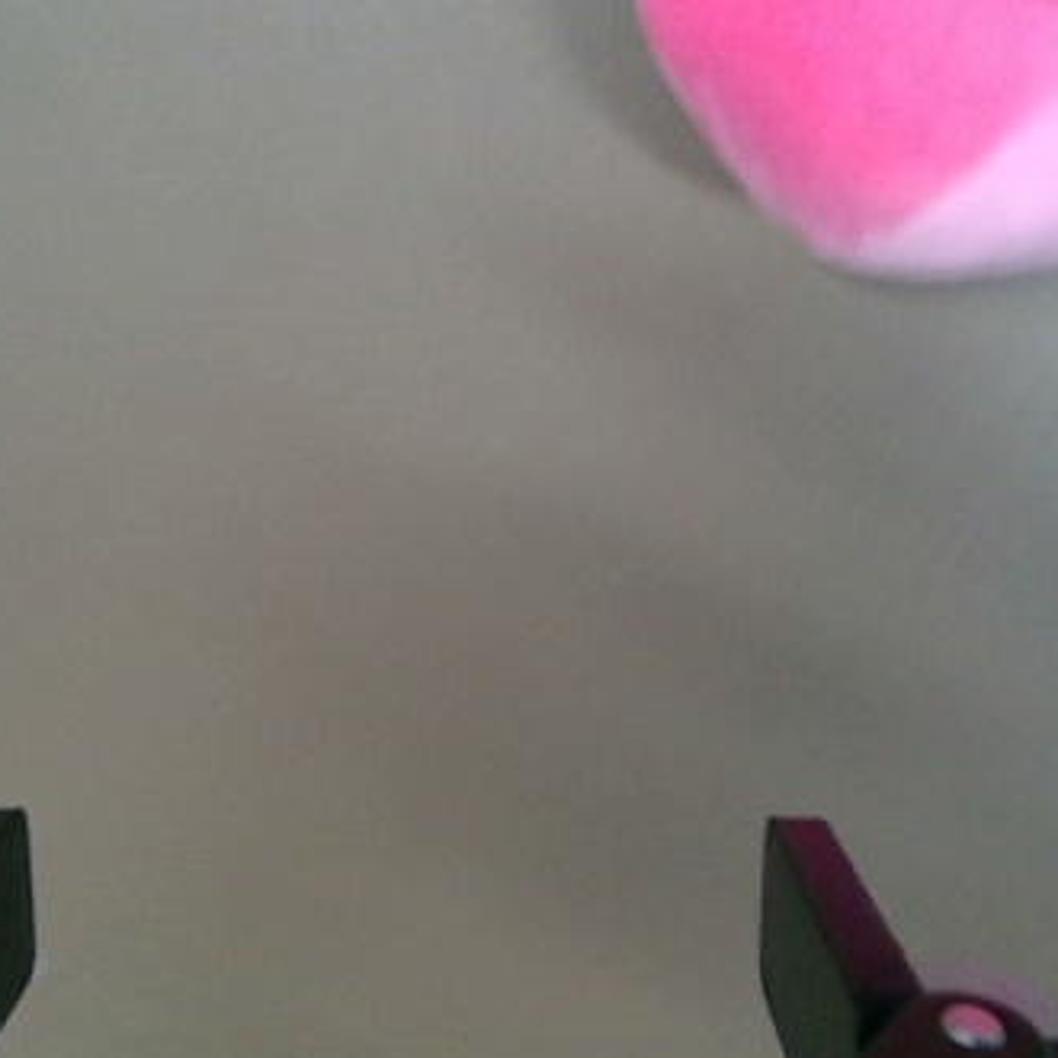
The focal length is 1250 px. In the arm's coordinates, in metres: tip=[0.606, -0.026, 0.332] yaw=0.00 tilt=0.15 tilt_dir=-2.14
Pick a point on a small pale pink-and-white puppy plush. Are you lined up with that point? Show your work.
Small pale pink-and-white puppy plush: at (969, 11)
Going straight down, the gripper lands at: (518, 406)
Offset right in the image ≈ 0.117 m
Offset up in the image ≈ 0.128 m
Image right, in the arm's axes = (cos(yaw), sin(yaw)) = (cos(0.00), sin(0.00)) = (1.000, 0.000)
Image up, in the arm's axes = (-sin(yaw), cos(yaw)) = (0.000, 1.000)
Move = offset right × image right + offset up × image up = 0.117 × (1.000, 0.000) + 0.128 × (0.000, 1.000) = (0.117, 0.128) m
Target = tip + move = (0.606, -0.026) + (0.117, 0.128) = (0.723, 0.102) m
Length of the move = √(0.117² + 0.128²) = 0.173 m
Lined up (within 0.02 m)? 0.173 ≥ 0.02, so no
